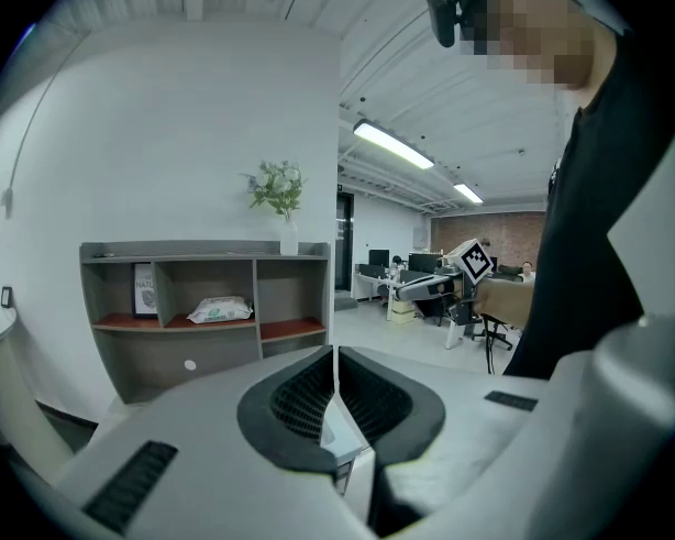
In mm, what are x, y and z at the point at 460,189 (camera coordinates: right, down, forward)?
(2355, -1529, 2583)

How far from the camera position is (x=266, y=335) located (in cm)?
53.8

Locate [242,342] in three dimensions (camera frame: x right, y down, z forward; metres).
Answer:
(-0.385, 0.297, 0.591)

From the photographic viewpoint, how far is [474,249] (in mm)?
266

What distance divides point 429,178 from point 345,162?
6.152ft

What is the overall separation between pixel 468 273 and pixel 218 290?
0.738 meters

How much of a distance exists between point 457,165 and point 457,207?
2441mm

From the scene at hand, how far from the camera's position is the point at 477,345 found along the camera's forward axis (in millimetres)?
1931

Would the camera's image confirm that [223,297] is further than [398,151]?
No

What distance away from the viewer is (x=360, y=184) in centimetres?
348.3

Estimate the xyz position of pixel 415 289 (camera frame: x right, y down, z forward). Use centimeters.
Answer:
(14.8, 3.8, 30.1)

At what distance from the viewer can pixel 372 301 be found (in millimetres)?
4062

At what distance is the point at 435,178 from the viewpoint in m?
2.925

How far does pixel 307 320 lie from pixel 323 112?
999mm

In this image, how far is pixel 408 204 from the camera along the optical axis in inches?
166.69

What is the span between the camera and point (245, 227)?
55.8 cm

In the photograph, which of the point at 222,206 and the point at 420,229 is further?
the point at 420,229

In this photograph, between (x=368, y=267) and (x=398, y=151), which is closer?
(x=398, y=151)

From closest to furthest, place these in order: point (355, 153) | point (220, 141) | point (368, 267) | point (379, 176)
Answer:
point (220, 141) < point (355, 153) < point (379, 176) < point (368, 267)

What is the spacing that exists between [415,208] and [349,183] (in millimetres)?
2417

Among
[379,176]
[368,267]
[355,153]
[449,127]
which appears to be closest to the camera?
[449,127]

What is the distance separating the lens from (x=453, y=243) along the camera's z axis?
4.517 m

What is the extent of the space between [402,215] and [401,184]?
4.726 ft
